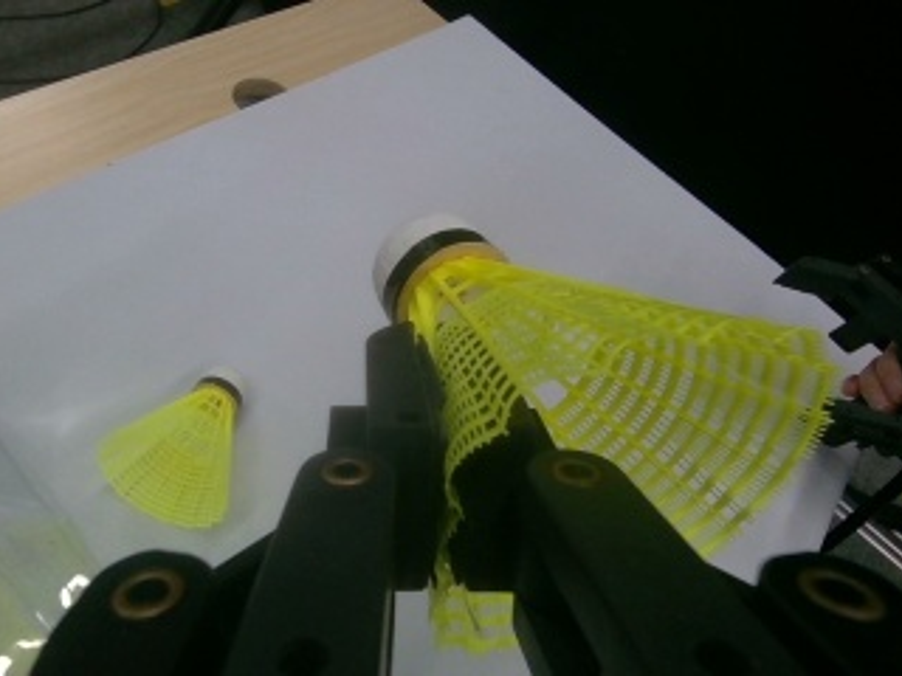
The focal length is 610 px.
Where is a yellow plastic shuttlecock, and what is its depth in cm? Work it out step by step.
Pixel: (164, 457)
Opposite edges: (114, 434), (231, 450)
Apparent size = sqrt((231 - 114)^2 + (450 - 434)^2) = 118 px
True size: about 5.5 cm
Depth = focal length * true size / apparent size = 610 * 5.5 / 118 = 28.4 cm
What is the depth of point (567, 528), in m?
0.062
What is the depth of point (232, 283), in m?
0.375
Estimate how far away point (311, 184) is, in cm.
43.4
